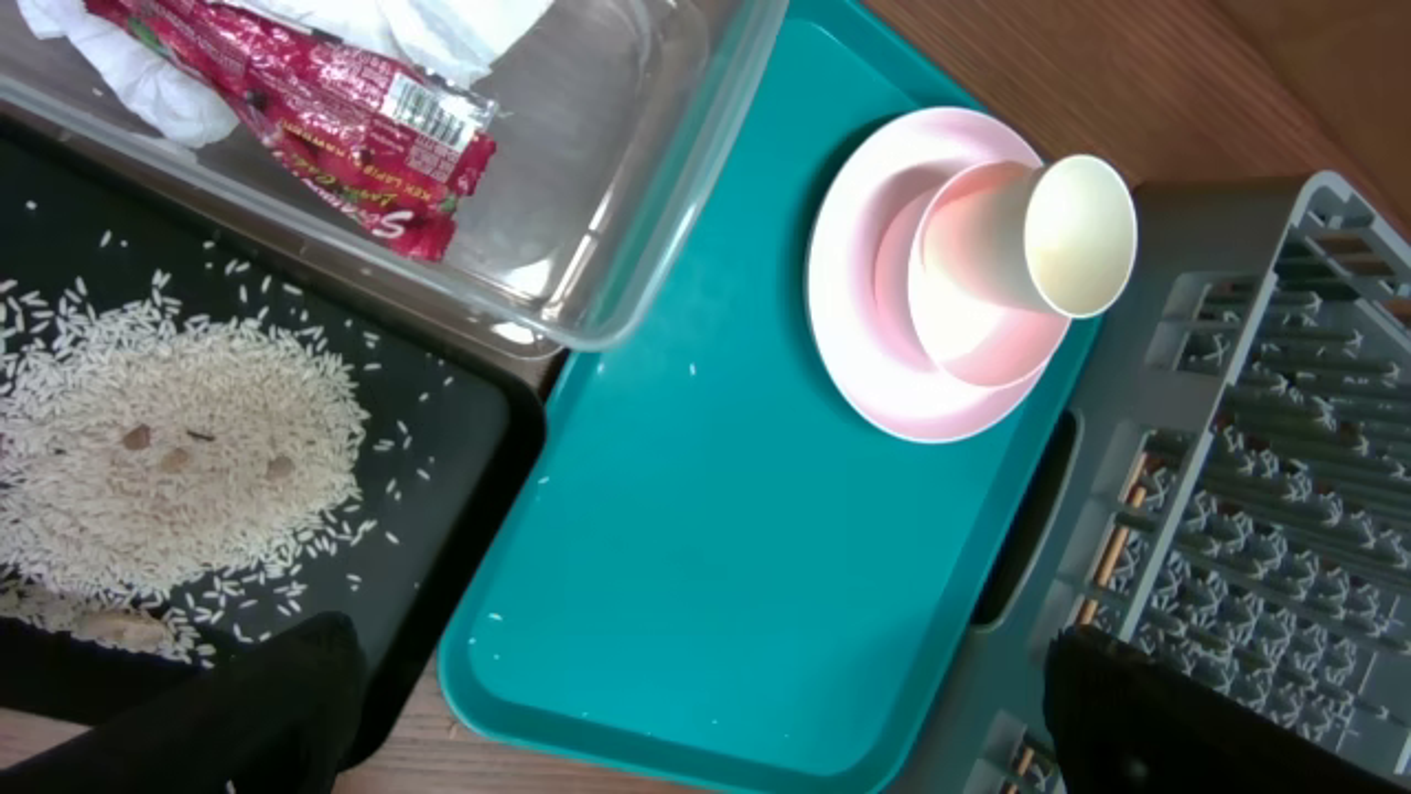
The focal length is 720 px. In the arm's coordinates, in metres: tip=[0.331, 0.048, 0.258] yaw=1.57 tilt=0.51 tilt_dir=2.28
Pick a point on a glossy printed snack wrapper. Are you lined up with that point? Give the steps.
Glossy printed snack wrapper: pixel (380, 140)
Where the gripper would land: (485, 400)
Gap right in the picture ≈ -0.040 m
Gap up in the picture ≈ 0.107 m
Picture right, in the arm's axes = (cos(yaw), sin(yaw)) = (cos(1.57), sin(1.57)) = (0.001, 1.000)
Picture up, in the arm's axes = (-sin(yaw), cos(yaw)) = (-1.000, 0.001)
Move = gap right × picture right + gap up × picture up = -0.040 × (0.001, 1.000) + 0.107 × (-1.000, 0.001) = (-0.107, -0.040) m
Target = tip + move = (0.331, 0.048) + (-0.107, -0.040) = (0.224, 0.008) m
Distance to move = √((-0.107)² + (-0.040)²) = 0.114 m
Lined up (within 0.02 m)? 0.114 ≥ 0.02, so no
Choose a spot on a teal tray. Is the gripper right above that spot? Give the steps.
Teal tray: pixel (713, 616)
Where the gripper would land: (485, 400)
Gap right in the picture ≈ 0.118 m
Gap up in the picture ≈ -0.127 m
Picture right, in the arm's axes = (cos(yaw), sin(yaw)) = (cos(1.57), sin(1.57)) = (0.001, 1.000)
Picture up, in the arm's axes = (-sin(yaw), cos(yaw)) = (-1.000, 0.001)
Move = gap right × picture right + gap up × picture up = 0.118 × (0.001, 1.000) + (-0.127) × (-1.000, 0.001) = (0.127, 0.118) m
Target = tip + move = (0.331, 0.048) + (0.127, 0.118) = (0.458, 0.166) m
Distance to move = √(0.127² + 0.118²) = 0.173 m
Lined up (within 0.02 m)? 0.173 ≥ 0.02, so no
